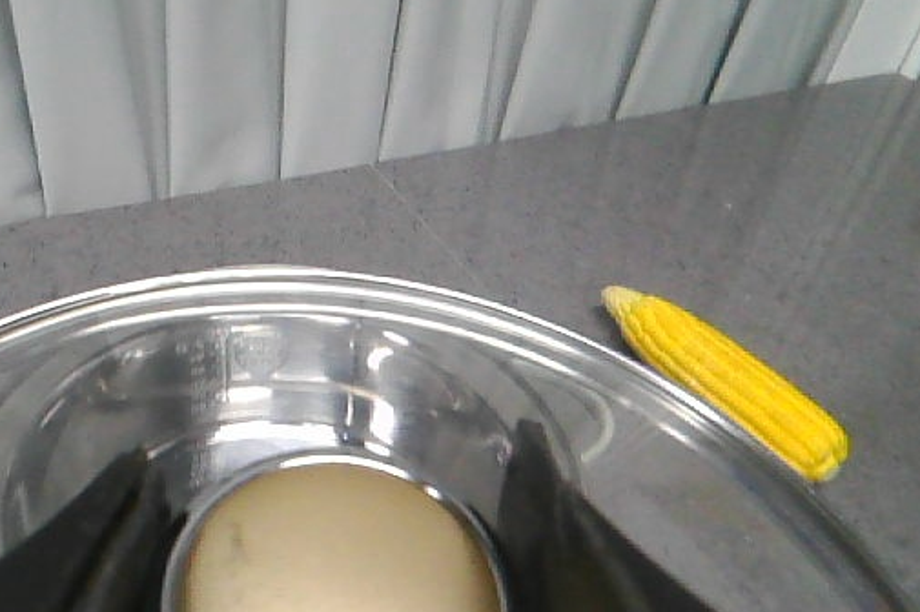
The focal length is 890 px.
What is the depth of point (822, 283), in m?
0.70
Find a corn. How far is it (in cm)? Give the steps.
Position in the image: (667, 336)
Opposite edges: (606, 290), (842, 461)
Span in pixels = sqrt((842 - 606)^2 + (461 - 290)^2) = 291 px
Physical span ≈ 18.0 cm
Distance = focal length * physical span / span in pixels = 890 * 18.0 / 291 = 55.1 cm
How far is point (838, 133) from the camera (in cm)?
90.8
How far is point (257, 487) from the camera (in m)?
0.11
